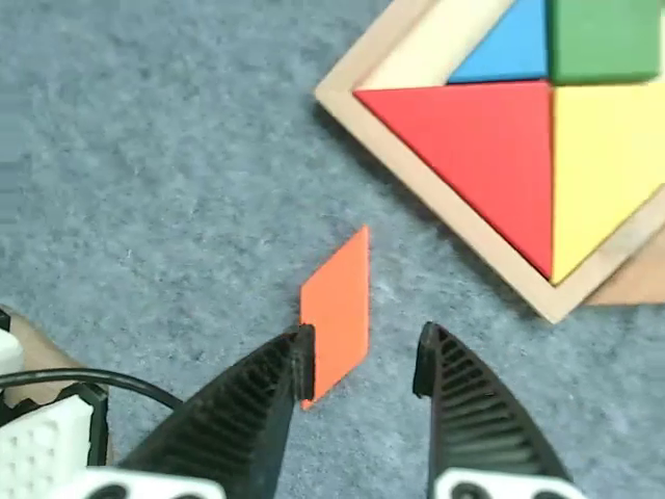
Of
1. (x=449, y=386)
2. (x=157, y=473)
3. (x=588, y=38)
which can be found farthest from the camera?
(x=588, y=38)

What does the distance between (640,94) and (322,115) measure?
4.35 inches

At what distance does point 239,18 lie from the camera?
7.01 inches

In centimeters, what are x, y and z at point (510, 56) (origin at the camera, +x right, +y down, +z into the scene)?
(5.7, -6.7, 16.2)

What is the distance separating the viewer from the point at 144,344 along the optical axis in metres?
0.19

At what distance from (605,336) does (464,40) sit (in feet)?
0.40

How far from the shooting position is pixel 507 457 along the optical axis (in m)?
0.08

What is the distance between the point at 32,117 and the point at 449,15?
0.547 ft

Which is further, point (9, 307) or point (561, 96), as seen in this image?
point (9, 307)

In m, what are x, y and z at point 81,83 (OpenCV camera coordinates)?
(-0.104, -0.066, 0.185)

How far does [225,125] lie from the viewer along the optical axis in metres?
0.18

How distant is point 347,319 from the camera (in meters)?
0.17

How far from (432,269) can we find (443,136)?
0.05 m

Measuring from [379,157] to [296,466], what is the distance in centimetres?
12.7

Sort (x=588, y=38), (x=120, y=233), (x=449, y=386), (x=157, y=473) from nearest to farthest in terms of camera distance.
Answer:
1. (x=157, y=473)
2. (x=449, y=386)
3. (x=588, y=38)
4. (x=120, y=233)

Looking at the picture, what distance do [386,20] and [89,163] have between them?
4.99 inches

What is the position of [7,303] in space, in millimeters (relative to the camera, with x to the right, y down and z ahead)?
(-139, 22, 194)

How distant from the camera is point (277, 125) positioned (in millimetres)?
180

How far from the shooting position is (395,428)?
7.31 inches

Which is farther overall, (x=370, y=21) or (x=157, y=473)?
(x=370, y=21)

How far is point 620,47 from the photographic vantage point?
0.16 meters

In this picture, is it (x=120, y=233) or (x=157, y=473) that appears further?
(x=120, y=233)

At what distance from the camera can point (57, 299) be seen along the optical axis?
0.19m
